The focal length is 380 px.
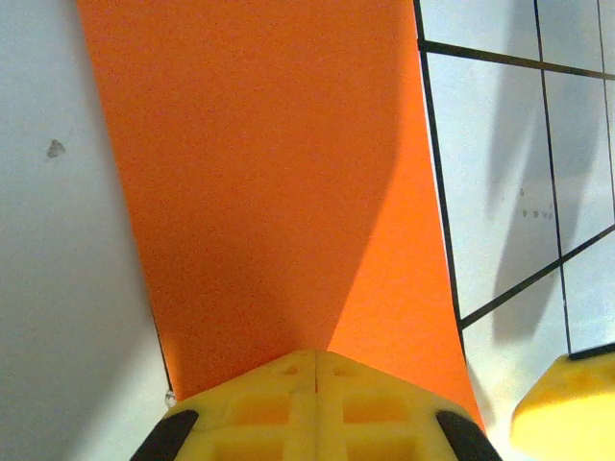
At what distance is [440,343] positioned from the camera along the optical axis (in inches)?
5.15

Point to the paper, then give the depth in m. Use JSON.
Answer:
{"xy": [259, 173], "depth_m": 0.088}

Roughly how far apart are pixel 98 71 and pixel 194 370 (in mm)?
60

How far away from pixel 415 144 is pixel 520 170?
77mm

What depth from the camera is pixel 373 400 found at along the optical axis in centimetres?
7.2

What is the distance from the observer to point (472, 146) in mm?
146

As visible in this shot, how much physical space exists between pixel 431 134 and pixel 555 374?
0.102 m

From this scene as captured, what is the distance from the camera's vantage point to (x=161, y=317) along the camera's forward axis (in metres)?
0.075

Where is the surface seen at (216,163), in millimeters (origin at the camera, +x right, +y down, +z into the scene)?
(-19, -15, 82)

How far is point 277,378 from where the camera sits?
0.249 ft

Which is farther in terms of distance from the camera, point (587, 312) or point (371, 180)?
point (587, 312)

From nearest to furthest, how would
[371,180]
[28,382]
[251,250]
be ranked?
[28,382]
[251,250]
[371,180]

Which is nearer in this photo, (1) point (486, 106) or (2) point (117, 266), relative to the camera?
(2) point (117, 266)

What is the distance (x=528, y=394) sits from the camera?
140 millimetres

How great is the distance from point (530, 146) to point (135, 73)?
17.5 centimetres

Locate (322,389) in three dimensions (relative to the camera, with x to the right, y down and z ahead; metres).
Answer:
(0.003, 0.029, 0.071)

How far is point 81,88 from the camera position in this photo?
0.067 metres

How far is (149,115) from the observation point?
0.073 metres
